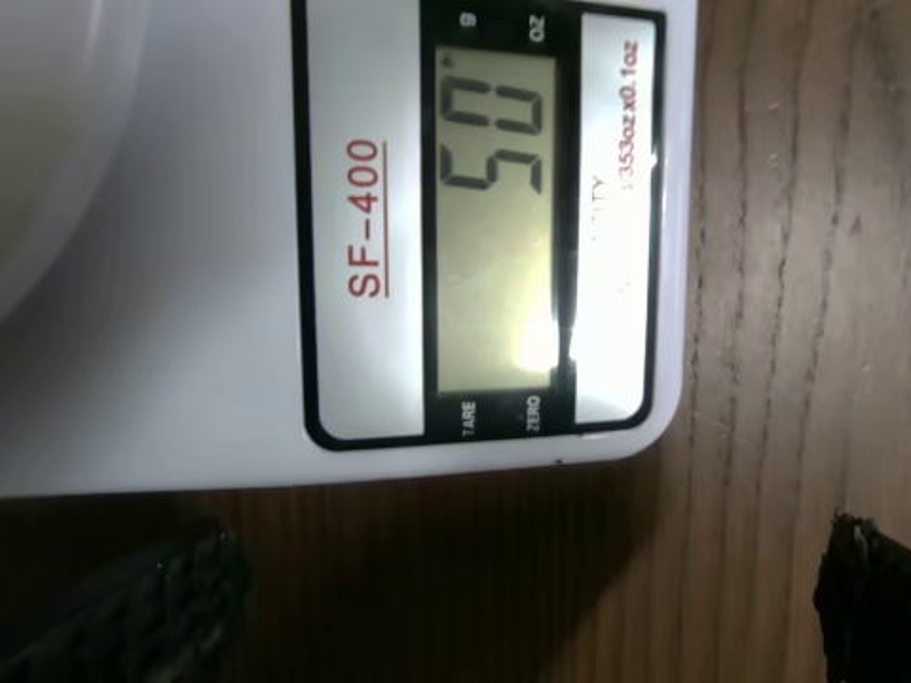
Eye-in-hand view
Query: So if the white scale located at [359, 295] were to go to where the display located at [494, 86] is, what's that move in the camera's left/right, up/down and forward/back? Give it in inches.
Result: right by 0.8in; up by 1.2in; forward by 0.1in
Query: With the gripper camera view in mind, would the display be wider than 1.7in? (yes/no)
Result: no
